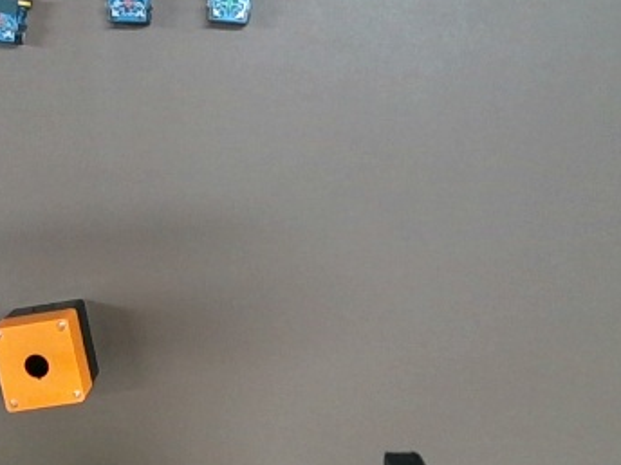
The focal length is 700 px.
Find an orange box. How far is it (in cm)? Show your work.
Pixel: (42, 345)
Edge pixels: (34, 307), (54, 406)
Span in the image = sqrt((54 - 34)^2 + (406 - 307)^2) = 101 px
Physical span ≈ 9.0 cm
Depth = focal length * physical span / span in the image = 700 * 9.0 / 101 = 62.4 cm
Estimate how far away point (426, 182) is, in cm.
63.5
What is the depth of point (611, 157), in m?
0.62
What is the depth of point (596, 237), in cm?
63.7
